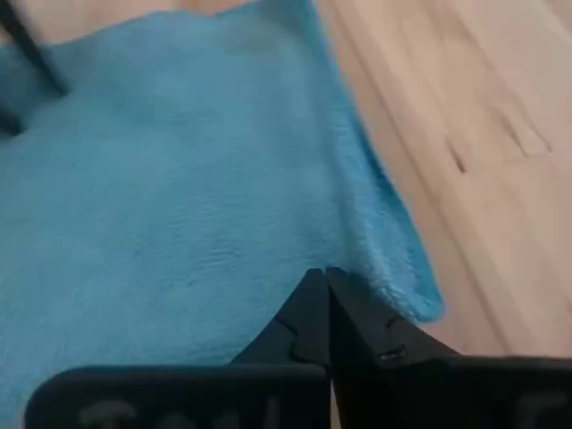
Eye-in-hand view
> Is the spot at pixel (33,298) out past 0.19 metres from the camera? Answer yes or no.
no
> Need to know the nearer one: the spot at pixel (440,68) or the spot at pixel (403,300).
the spot at pixel (403,300)
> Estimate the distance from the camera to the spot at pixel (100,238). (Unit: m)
about 0.131 metres
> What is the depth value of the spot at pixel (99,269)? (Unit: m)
about 0.127 metres
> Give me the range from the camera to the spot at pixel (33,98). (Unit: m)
about 0.153 metres
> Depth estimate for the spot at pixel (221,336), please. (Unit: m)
about 0.116 metres
